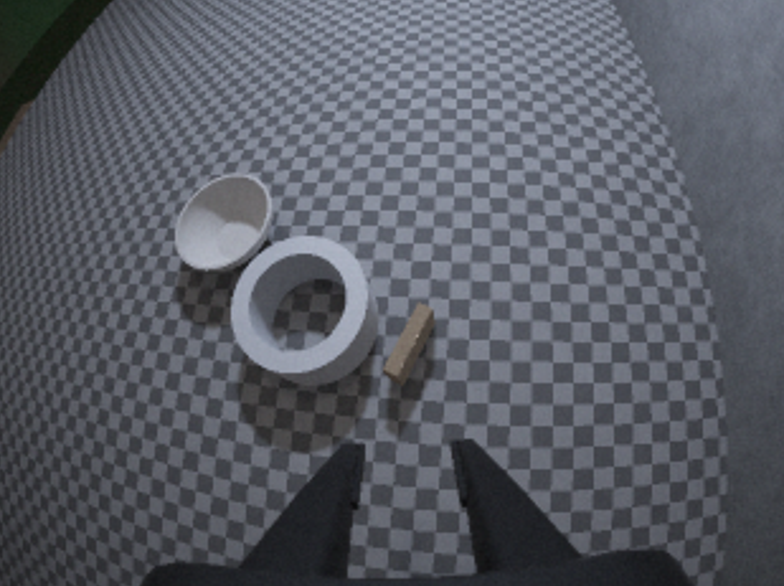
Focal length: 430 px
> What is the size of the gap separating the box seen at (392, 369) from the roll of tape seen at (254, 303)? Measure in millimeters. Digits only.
24
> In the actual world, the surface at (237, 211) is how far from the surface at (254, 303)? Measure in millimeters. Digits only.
122
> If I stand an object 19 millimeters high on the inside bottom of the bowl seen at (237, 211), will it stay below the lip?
yes
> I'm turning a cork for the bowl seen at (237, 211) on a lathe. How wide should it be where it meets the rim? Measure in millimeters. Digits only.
92
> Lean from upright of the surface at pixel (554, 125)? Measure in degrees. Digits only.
90
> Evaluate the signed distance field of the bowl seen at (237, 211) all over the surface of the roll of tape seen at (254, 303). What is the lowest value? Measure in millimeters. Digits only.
16
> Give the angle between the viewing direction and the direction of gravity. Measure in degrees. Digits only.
23
